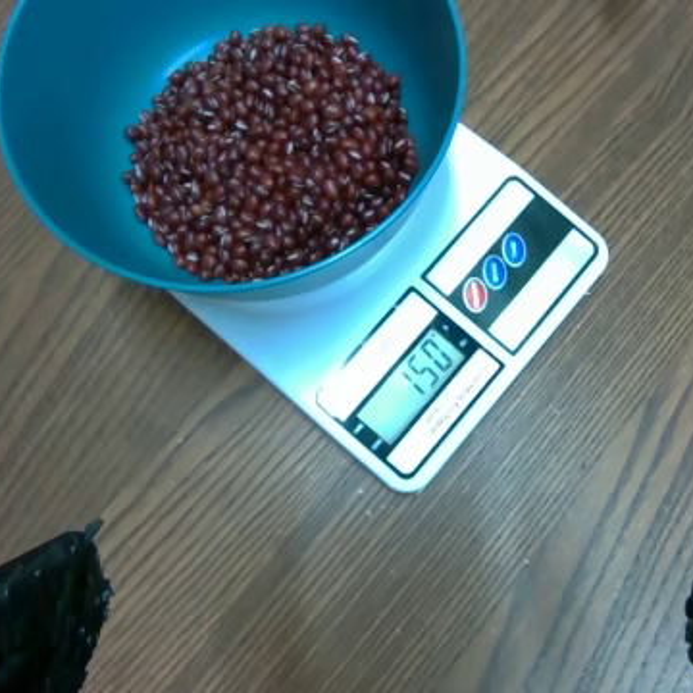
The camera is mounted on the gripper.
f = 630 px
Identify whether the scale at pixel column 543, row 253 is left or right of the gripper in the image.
right
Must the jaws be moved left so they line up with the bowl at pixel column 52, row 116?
yes
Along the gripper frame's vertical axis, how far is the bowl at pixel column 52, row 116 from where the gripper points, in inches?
up by 1.9 inches
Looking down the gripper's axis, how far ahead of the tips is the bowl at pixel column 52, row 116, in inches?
7.3 inches
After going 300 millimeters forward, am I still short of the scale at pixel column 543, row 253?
no
